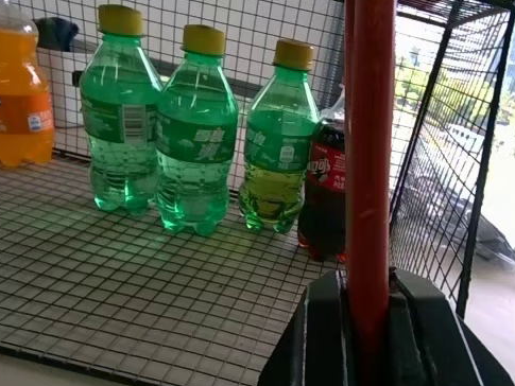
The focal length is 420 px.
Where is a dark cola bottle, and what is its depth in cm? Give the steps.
Position in the image: (324, 193)
Opposite edges: (321, 259), (323, 111)
Span in the image = √((323 − 321)² + (259 − 111)²) = 148 px
Actual span ≈ 12.2 cm
Depth = focal length × actual span ÷ span in the image = 420 × 12.2 ÷ 148 = 34.6 cm
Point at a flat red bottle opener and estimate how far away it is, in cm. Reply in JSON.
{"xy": [368, 171], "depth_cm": 7.0}
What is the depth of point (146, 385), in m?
0.214
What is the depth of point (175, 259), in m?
0.321
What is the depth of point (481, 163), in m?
0.213
